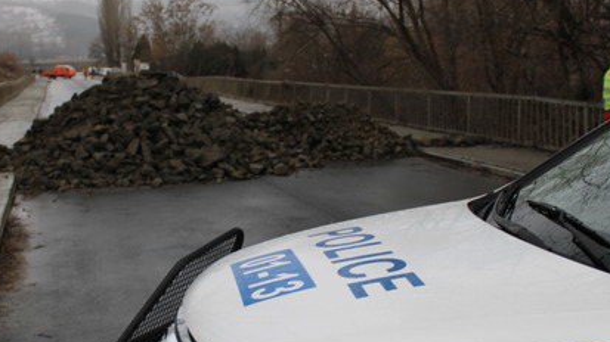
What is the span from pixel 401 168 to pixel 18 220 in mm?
7159

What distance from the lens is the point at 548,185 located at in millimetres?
3183

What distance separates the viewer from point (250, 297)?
2.45 metres

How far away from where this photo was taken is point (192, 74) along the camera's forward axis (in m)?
56.1

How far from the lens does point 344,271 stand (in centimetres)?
252

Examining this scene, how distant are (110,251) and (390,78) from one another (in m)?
23.5

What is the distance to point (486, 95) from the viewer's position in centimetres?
1844

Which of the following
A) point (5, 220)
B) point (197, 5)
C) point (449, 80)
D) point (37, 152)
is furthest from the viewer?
point (197, 5)

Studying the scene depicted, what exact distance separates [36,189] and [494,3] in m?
11.5

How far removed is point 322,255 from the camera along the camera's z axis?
277 cm

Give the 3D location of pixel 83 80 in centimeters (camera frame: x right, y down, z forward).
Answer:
(-2007, -821, 7663)

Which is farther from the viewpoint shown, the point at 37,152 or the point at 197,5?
the point at 197,5

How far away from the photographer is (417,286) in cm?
228

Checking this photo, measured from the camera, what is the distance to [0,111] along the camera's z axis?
114 ft

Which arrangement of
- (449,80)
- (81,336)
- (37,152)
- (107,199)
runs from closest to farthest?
(81,336) < (107,199) < (37,152) < (449,80)

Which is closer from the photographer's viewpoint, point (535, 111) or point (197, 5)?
point (535, 111)

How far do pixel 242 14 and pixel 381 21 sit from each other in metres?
10.8

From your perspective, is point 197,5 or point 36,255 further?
point 197,5

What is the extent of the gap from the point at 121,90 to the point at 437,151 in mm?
6880

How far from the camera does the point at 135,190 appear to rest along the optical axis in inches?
527

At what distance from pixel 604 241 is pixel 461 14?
20.7 metres

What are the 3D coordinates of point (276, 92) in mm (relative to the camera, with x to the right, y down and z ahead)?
(-1193, -3264, 35639)

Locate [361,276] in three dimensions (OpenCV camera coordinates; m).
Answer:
(0.16, 0.30, 2.44)
